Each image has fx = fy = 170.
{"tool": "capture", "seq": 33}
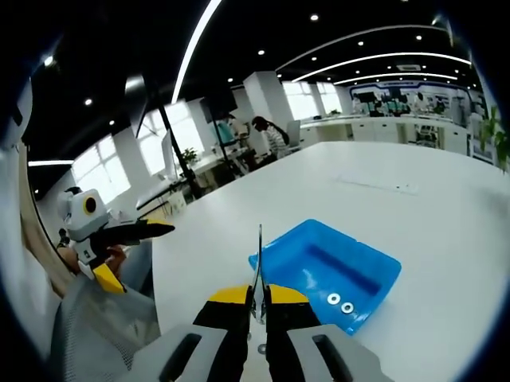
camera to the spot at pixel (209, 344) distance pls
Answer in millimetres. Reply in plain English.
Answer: The spot at pixel (209, 344) has a depth from the camera of 43 mm.
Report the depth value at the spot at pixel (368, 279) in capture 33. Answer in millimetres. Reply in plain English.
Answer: From the lens, the spot at pixel (368, 279) in capture 33 is about 171 mm away.
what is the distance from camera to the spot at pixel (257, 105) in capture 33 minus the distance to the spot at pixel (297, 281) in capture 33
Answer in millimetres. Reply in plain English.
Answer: The depth of the spot at pixel (257, 105) in capture 33 minus the depth of the spot at pixel (297, 281) in capture 33 comes out to 3391 mm.
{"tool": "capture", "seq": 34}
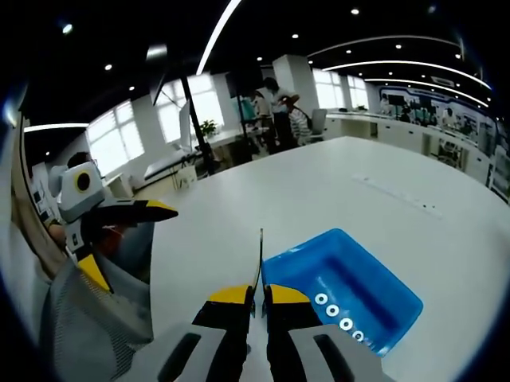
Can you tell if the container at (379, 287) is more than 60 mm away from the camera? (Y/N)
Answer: Y
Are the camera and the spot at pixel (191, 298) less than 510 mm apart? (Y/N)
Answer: Y
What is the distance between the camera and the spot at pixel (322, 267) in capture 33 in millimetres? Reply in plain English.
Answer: The spot at pixel (322, 267) in capture 33 lies at roughly 228 mm from the camera.
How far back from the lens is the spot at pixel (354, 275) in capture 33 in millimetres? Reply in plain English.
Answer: From the lens, the spot at pixel (354, 275) in capture 33 is about 190 mm away.
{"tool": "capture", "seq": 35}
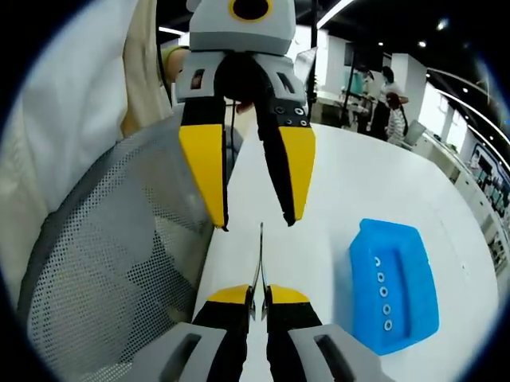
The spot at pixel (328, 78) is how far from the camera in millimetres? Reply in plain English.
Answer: As far as I can tell, the spot at pixel (328, 78) is 2894 mm from the camera.
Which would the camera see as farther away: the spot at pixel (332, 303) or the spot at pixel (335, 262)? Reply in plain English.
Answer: Between the spot at pixel (335, 262) and the spot at pixel (332, 303), the one that lies farther from the camera is the spot at pixel (335, 262).
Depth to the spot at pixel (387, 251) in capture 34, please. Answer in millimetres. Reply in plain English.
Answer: The spot at pixel (387, 251) in capture 34 is at a depth of 208 mm.
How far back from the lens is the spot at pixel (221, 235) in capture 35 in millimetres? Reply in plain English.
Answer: From where the picture was taken, the spot at pixel (221, 235) in capture 35 is about 228 mm away.
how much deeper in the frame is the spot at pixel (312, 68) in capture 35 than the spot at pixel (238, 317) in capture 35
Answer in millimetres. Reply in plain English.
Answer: The depth of the spot at pixel (312, 68) in capture 35 exceeds that of the spot at pixel (238, 317) in capture 35 by 527 mm.
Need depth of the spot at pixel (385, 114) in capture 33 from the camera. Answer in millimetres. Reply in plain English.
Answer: Seen from the camera, the spot at pixel (385, 114) in capture 33 lies at a depth of 3319 mm.
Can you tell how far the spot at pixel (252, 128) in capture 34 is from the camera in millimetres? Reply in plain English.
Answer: Seen from the camera, the spot at pixel (252, 128) in capture 34 lies at a depth of 2139 mm.
